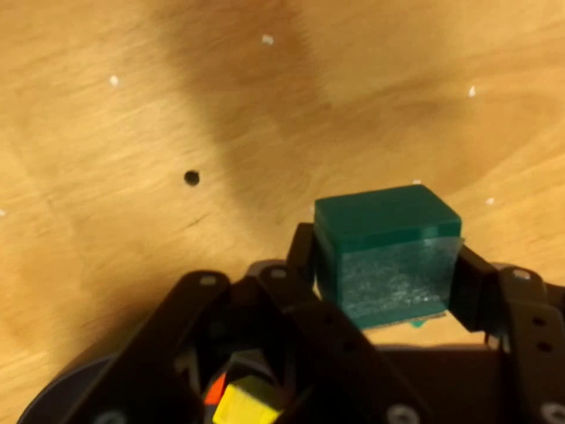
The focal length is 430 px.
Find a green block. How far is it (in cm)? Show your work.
Position in the image: (389, 259)
Edge pixels: (323, 267), (461, 246)
Size in the image = sqrt((461 - 323)^2 + (267 - 246)^2) = 140 px
Real size: about 4.4 cm
Distance = focal length * real size / size in the image = 430 * 4.4 / 140 = 13.5 cm
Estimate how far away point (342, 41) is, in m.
0.232
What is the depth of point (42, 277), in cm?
26.3
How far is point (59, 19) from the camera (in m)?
0.214
